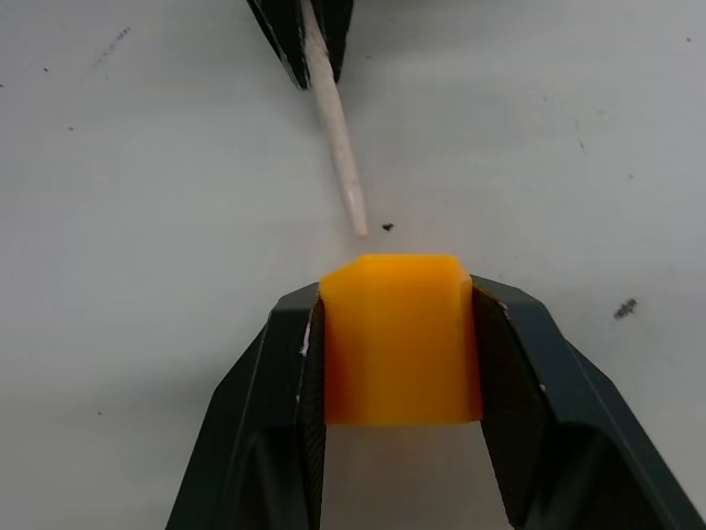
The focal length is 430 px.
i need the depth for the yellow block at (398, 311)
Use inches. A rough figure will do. 3 inches
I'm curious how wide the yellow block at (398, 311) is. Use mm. 28 millimetres
